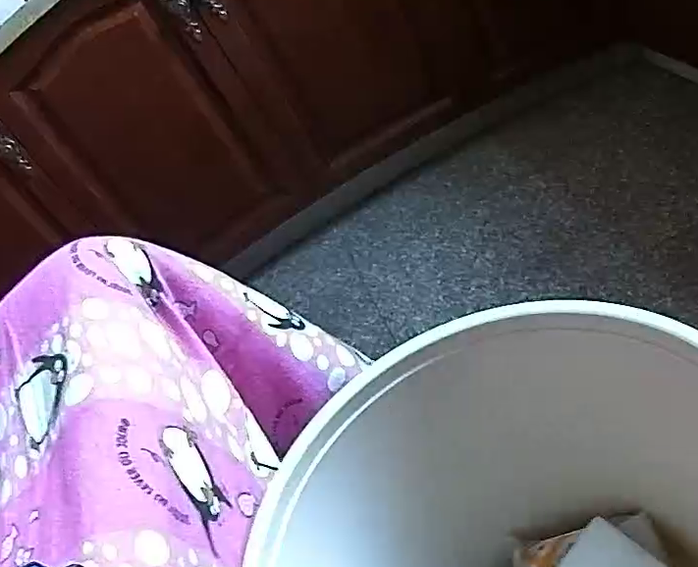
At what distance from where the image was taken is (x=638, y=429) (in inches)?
12.24

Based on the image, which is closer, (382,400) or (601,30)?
(382,400)

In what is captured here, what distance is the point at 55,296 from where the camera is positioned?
33.0 centimetres

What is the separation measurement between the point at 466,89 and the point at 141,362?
1131mm

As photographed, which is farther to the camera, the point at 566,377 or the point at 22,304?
the point at 22,304

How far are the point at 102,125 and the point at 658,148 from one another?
3.478ft

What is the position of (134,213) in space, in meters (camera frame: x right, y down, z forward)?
(-0.448, -0.166, 1.211)

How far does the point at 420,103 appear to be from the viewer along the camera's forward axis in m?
1.266

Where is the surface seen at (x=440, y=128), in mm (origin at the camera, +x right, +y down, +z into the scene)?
(185, -348, 1312)

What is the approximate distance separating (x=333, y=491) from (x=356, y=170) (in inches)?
41.72

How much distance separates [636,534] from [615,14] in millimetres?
1268

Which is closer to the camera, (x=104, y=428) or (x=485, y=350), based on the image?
(x=104, y=428)

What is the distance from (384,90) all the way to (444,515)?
1019 millimetres

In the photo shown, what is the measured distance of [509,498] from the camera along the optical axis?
39.3cm

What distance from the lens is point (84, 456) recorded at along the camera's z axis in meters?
0.249

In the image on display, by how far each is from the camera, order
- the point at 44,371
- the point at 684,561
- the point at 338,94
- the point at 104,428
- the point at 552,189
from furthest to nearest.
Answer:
the point at 338,94, the point at 552,189, the point at 684,561, the point at 44,371, the point at 104,428

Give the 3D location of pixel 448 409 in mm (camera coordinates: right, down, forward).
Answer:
(57, 72, 339)

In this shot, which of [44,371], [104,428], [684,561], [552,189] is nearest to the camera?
[104,428]

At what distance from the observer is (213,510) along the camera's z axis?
0.273 meters

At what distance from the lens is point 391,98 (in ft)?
4.089

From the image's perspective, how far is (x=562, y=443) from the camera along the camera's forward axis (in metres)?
0.353

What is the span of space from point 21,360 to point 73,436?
9.5 centimetres

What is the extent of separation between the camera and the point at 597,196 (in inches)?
41.08
